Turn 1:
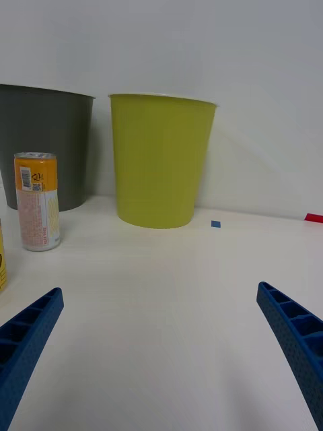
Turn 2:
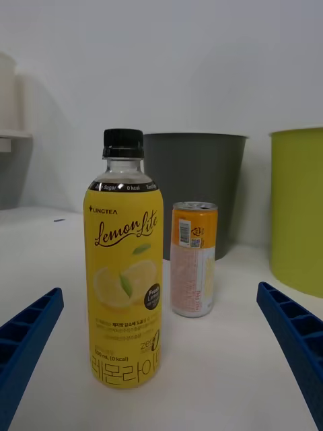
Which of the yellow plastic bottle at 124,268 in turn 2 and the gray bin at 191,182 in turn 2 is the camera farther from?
Farther: the gray bin

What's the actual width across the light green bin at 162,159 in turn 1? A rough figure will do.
Just about 171 mm.

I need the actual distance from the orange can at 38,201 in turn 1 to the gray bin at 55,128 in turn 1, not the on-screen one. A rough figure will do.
About 190 mm, straight-line.

